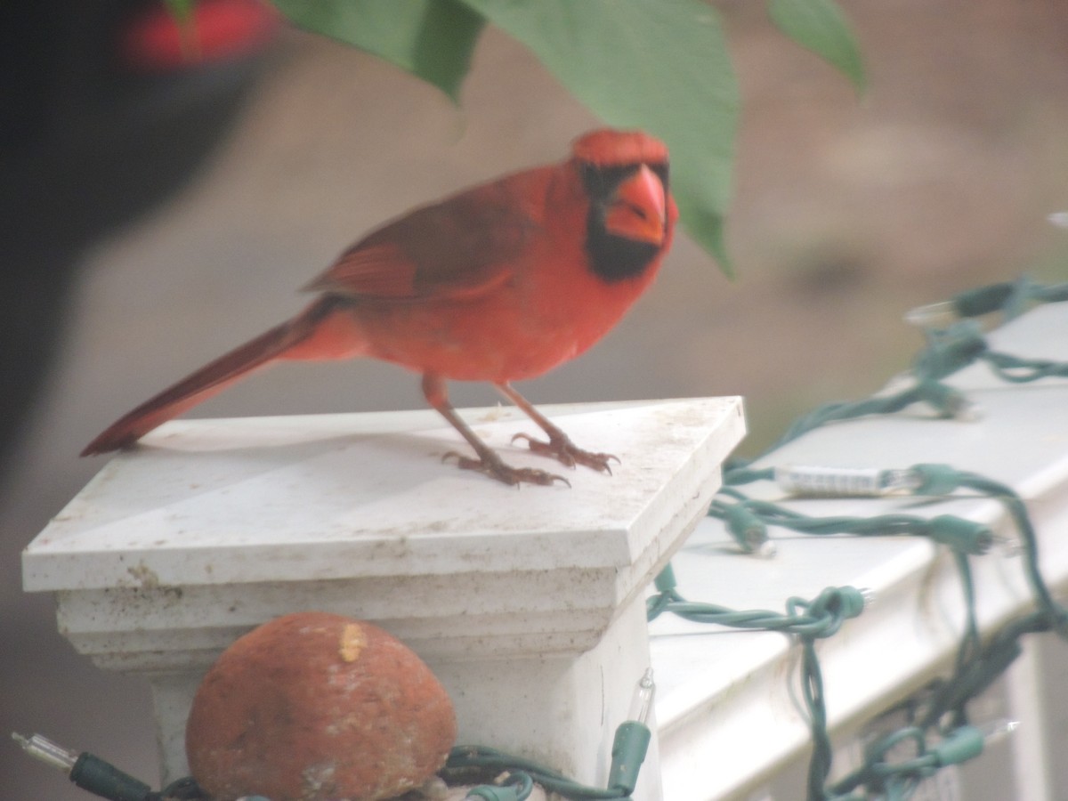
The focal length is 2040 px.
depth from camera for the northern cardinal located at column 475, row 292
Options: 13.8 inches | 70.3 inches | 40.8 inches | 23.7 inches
23.7 inches
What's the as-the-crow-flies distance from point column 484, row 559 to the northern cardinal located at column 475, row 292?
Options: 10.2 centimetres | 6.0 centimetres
10.2 centimetres
